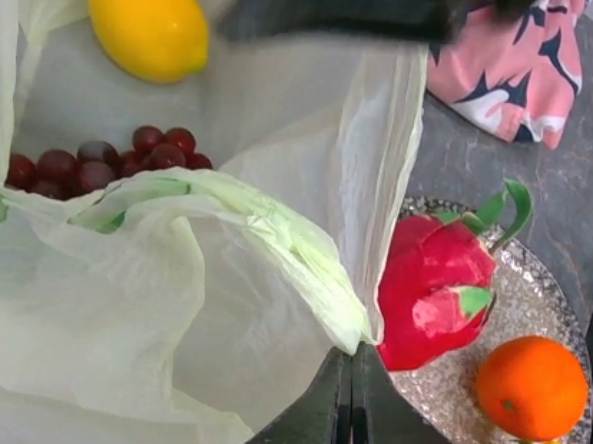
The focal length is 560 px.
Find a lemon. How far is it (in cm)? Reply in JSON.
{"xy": [148, 16], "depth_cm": 34.6}
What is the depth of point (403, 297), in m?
0.325
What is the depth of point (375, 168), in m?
0.190
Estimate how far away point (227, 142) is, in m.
0.383
